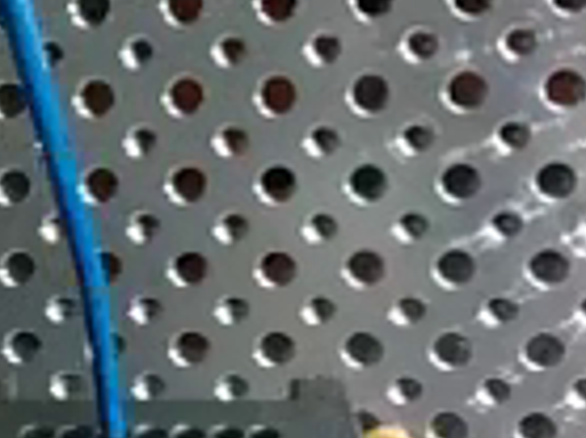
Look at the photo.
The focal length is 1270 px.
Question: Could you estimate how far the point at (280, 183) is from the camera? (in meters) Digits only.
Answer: 0.293

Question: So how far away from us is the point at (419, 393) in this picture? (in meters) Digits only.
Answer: 0.302

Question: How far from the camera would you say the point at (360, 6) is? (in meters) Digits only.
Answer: 0.281

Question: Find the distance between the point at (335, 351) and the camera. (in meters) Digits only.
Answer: 0.298

